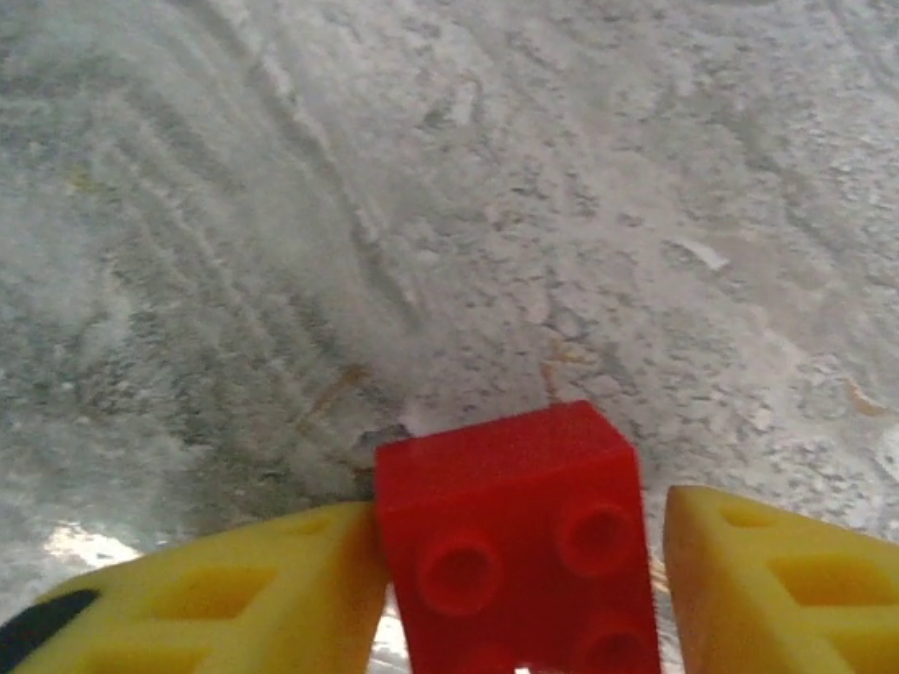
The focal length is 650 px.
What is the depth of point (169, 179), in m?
0.080
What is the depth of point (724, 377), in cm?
10.0
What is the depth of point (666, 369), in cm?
9.8
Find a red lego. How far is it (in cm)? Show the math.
Position in the image: (512, 533)
Edges: (389, 564), (644, 534)
Span in the image = sqrt((644 - 389)^2 + (564 - 534)^2) = 257 px
Real span ≈ 3.0 cm
Distance from the camera = focal length * real span / span in the image = 650 * 3.0 / 257 = 7.6 cm
